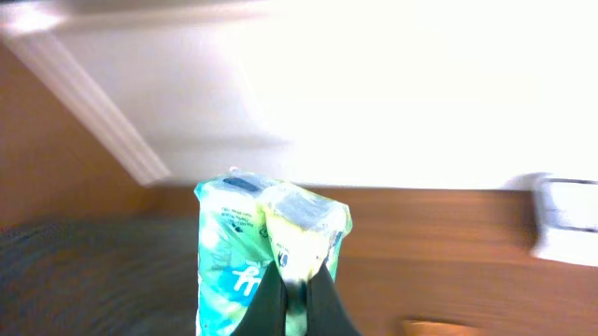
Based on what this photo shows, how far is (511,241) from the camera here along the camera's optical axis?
1.692 ft

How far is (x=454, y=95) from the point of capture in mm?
432

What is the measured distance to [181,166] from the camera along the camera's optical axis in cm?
68.6

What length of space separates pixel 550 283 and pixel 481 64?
0.359 meters

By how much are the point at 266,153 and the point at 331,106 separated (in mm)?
190

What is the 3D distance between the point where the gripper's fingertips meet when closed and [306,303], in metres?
0.028

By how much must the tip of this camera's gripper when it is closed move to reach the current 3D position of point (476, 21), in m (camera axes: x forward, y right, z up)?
(0.254, 0.206, 0.205)

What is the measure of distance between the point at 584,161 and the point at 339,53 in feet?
1.398

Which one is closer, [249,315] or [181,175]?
[249,315]

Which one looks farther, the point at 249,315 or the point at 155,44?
the point at 155,44

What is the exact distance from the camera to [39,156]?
17.19 inches

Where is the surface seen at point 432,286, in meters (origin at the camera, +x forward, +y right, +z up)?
(0.493, 0.215, -0.192)

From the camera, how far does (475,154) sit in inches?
20.25

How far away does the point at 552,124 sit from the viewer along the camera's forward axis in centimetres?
43.5

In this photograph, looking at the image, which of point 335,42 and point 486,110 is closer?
point 335,42

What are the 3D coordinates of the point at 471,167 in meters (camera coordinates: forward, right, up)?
(0.541, 0.306, 0.003)

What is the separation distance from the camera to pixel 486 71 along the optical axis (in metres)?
0.393

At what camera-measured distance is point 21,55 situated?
421mm

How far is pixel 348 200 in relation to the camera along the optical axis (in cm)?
61.9

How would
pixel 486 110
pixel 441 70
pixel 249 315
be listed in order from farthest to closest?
pixel 486 110, pixel 441 70, pixel 249 315

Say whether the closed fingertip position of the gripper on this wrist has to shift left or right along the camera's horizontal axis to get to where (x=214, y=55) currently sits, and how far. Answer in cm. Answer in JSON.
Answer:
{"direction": "left", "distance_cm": 12.9}

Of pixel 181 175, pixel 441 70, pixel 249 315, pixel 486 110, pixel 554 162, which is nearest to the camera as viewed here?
pixel 249 315

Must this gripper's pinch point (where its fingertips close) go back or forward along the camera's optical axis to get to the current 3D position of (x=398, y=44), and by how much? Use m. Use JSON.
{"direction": "forward", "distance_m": 0.297}

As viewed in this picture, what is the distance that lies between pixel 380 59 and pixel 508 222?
14.91 inches

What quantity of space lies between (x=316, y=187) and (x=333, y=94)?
23.6 cm

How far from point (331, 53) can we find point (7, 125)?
0.438 metres

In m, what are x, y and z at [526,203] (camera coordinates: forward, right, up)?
(0.553, 0.416, -0.063)
